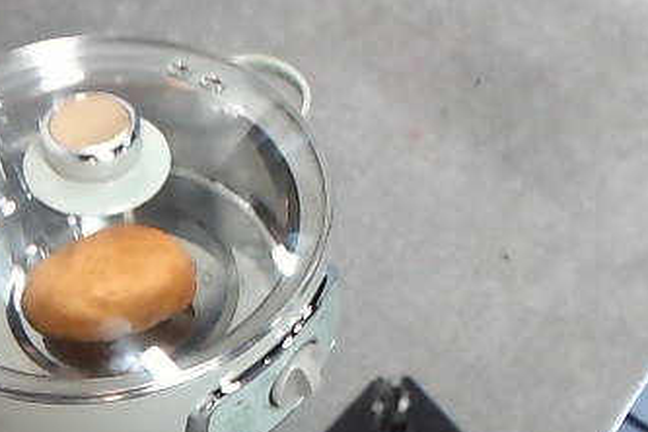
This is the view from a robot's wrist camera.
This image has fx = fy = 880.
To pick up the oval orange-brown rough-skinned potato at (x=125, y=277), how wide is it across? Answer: That'd be about 0.059 m.
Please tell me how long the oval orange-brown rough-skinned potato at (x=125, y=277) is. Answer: Somewhere around 0.096 m.
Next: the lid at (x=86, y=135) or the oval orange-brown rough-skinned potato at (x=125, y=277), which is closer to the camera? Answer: The lid, it seems.
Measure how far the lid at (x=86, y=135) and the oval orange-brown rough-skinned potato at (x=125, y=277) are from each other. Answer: The distance is about 0.098 m.
